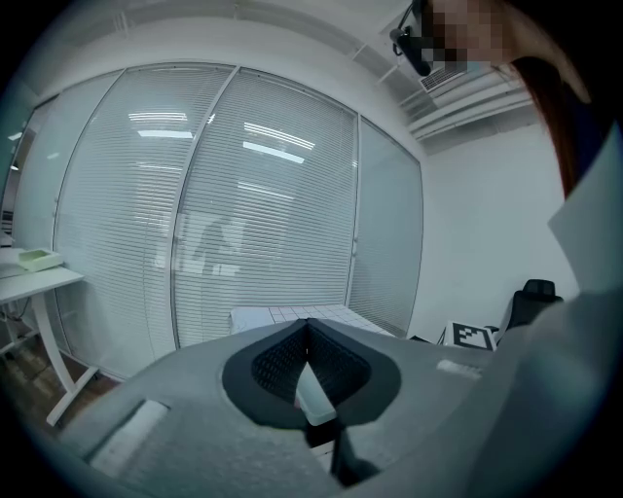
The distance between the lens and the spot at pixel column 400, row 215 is 1.22 m.
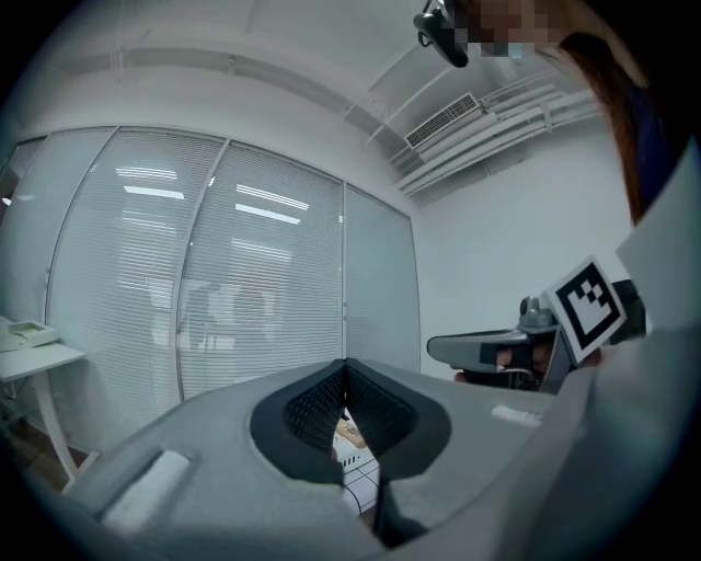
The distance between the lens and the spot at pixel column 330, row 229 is 1.27 m.
